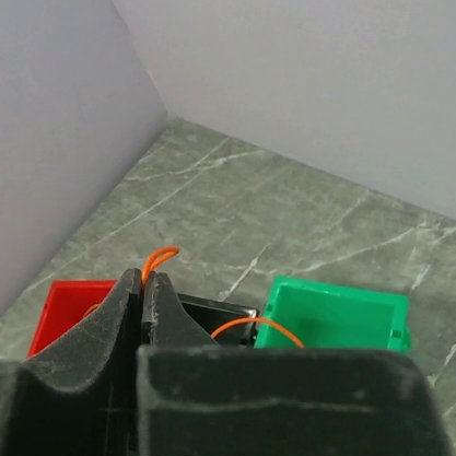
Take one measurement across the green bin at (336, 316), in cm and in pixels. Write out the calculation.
True size ≈ 12.1 cm
Opposite edges: (266, 307), (407, 329)
Size in pixels = sqrt((407 - 266)^2 + (329 - 307)^2) = 143 px
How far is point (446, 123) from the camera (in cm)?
41.2
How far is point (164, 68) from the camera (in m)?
0.70
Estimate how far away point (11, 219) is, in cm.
68.4
